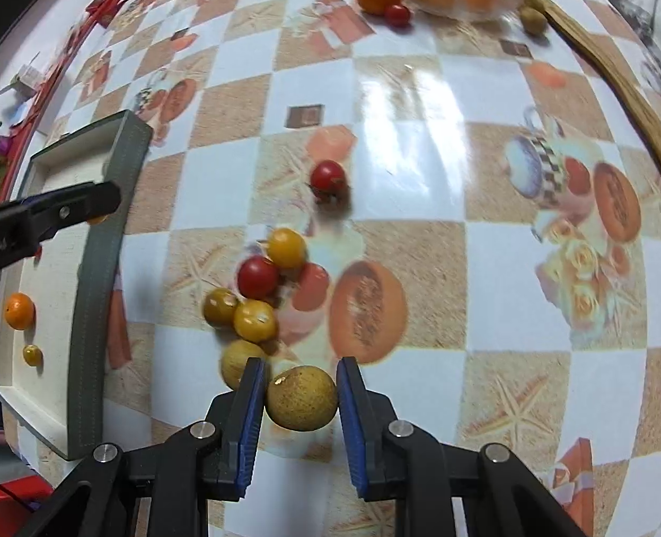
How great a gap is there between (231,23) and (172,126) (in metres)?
0.14

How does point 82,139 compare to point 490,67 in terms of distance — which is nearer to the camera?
point 490,67

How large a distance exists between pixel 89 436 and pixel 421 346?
24.7 centimetres

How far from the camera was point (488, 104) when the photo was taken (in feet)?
0.57

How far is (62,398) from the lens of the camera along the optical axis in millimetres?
204

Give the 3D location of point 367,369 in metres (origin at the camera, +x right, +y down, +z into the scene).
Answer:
(0.019, 0.051, 0.159)

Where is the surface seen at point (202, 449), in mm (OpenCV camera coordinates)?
(-29, 42, 63)

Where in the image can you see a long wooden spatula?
[626, 99]

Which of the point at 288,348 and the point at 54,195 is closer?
the point at 54,195

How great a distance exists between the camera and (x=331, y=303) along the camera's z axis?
0.562 ft

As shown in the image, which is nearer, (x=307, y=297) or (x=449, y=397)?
(x=449, y=397)

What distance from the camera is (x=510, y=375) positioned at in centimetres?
14.1

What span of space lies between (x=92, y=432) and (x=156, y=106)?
0.30 m

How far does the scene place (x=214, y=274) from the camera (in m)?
0.19

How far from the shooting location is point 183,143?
22.7cm

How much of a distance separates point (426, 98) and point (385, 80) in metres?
0.03

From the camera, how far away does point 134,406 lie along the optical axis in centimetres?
18.7

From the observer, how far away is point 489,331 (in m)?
0.15

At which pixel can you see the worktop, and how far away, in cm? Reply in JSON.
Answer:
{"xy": [414, 99], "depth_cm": 18.6}
